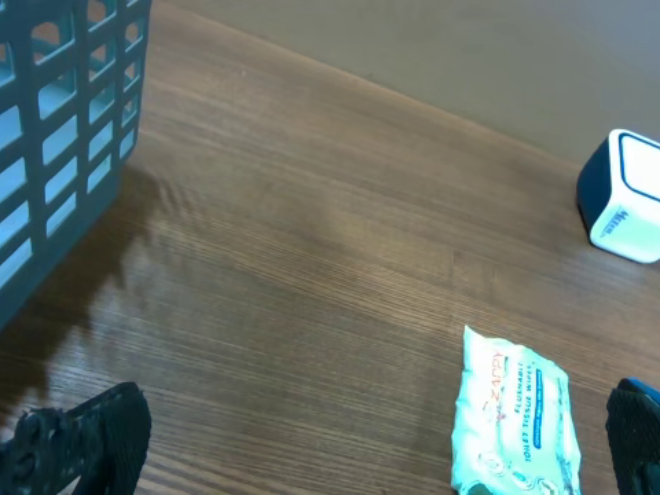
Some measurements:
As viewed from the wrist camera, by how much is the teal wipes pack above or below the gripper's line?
Down by 128 mm

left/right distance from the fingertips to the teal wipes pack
Right by 73 mm

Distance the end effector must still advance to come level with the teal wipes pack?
98 mm

